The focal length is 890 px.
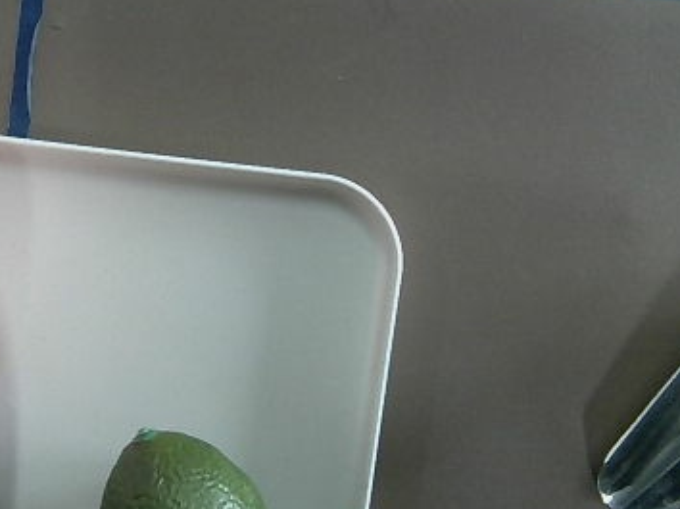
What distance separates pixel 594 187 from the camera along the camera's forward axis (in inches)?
14.21

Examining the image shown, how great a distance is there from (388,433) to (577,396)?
7.6 cm

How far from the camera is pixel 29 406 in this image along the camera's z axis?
1.214ft

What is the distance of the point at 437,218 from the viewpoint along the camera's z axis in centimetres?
36.3

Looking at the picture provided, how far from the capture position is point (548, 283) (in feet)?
1.196

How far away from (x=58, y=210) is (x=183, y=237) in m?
0.054

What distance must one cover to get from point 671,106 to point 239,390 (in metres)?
0.204

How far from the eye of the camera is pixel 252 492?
34.5cm

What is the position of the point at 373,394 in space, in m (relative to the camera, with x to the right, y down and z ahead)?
(0.013, 0.057, 0.366)

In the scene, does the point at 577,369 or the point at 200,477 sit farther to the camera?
the point at 577,369

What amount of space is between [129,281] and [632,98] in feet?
0.700

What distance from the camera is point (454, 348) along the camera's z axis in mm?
367

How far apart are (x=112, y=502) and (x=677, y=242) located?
0.239m

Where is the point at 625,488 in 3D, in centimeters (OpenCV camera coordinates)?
(11.2, 9.2, 36.4)

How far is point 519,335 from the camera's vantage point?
0.366 metres

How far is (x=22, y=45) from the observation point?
0.362 m

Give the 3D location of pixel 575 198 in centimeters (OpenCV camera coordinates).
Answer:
(9.2, -2.2, 36.1)

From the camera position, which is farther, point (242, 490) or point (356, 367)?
point (356, 367)

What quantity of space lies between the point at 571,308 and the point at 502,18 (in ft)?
0.387

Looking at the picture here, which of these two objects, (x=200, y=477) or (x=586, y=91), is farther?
(x=586, y=91)

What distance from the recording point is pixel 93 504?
1.221 ft
